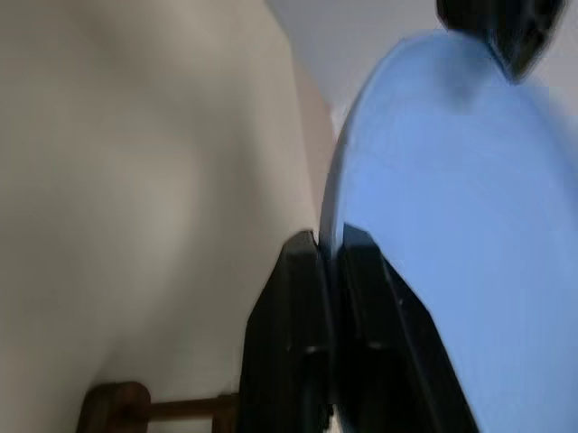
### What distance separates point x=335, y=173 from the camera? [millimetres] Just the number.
85

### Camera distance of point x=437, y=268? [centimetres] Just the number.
13.0

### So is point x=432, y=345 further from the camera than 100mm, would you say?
no

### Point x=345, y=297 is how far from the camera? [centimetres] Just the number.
7.0

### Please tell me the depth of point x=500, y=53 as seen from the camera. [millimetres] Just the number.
150

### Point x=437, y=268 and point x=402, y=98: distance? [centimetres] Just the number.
6.3

